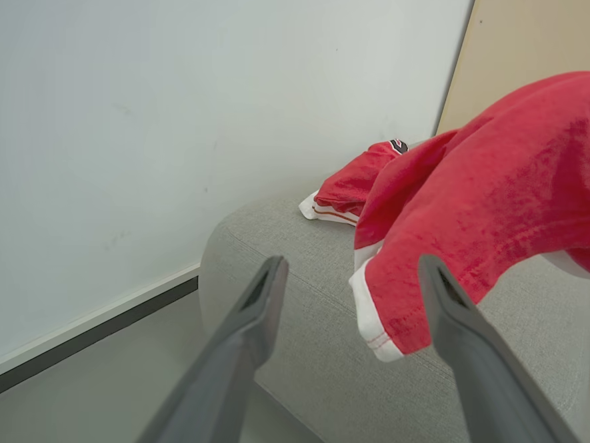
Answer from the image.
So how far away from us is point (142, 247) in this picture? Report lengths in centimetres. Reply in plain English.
In camera coordinates, point (142, 247) has a depth of 70.2 centimetres.

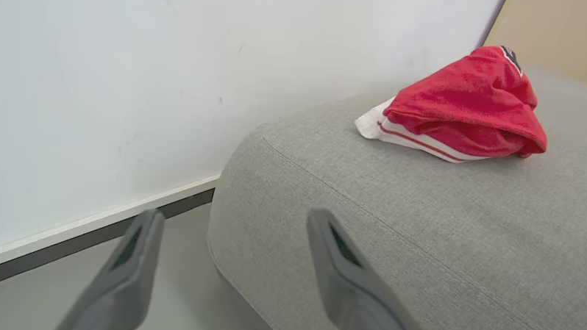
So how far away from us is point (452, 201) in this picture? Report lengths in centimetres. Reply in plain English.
In camera coordinates, point (452, 201) has a depth of 39.0 centimetres.

